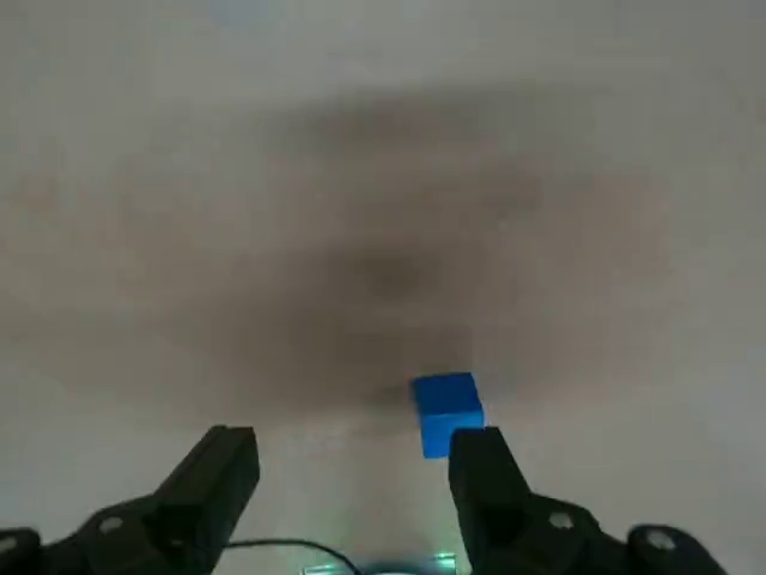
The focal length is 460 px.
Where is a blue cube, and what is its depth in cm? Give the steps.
Location: (449, 413)
Endpoints: (419, 420), (482, 408)
Size in the image = √((482 − 419)² + (420 − 408)²) = 64 px
Actual size ≈ 5.0 cm
Depth = focal length × actual size ÷ size in the image = 460 × 5.0 ÷ 64 = 35.9 cm
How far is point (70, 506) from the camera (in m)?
0.461
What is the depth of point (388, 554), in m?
0.524
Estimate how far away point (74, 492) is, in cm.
45.3
